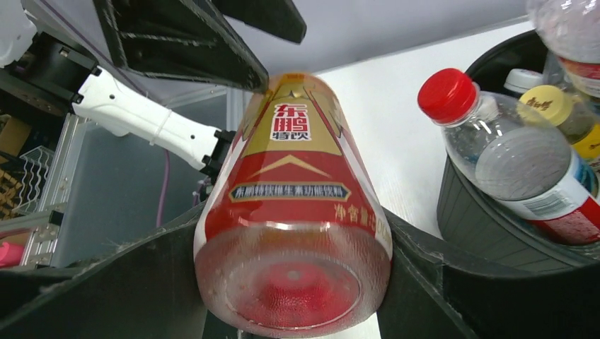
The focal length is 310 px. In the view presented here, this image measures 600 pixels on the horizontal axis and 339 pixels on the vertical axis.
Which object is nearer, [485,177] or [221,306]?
[221,306]

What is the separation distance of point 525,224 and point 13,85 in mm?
558

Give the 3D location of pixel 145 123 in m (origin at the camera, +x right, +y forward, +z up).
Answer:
(-0.227, 0.453, 0.066)

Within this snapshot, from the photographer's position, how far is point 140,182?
702 millimetres

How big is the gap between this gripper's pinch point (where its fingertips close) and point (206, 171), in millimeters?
374

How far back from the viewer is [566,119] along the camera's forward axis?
225mm

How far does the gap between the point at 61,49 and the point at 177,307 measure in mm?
450

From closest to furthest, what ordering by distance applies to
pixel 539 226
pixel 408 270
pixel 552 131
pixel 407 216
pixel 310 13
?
pixel 408 270 → pixel 552 131 → pixel 539 226 → pixel 407 216 → pixel 310 13

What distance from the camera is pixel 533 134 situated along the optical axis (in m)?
0.20

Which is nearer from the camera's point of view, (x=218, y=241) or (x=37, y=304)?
(x=37, y=304)

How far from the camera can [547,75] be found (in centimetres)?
29.4

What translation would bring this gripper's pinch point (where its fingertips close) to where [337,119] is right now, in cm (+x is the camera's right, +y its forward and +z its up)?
(2.2, 0.0, 4.2)

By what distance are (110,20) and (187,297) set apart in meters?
0.14

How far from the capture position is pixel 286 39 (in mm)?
224

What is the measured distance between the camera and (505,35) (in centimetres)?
62.2

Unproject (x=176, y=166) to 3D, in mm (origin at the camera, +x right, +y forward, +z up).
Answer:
(-276, 695, 5)

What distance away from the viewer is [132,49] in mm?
165

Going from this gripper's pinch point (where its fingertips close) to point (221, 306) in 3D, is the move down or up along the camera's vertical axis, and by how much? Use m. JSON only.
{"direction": "down", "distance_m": 0.027}

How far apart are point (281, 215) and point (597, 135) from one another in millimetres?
286

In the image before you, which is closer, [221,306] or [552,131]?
[221,306]

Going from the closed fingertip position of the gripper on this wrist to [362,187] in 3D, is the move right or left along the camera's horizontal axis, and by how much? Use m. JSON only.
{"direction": "right", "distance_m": 0.025}

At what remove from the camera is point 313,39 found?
66.8 cm

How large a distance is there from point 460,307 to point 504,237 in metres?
0.25

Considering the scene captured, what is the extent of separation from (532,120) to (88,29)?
75.1 cm

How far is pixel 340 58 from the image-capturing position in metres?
0.71

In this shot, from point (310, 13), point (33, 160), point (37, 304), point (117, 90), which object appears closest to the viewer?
point (37, 304)

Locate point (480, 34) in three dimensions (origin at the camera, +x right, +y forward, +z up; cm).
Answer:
(38.6, 63.9, 28.3)
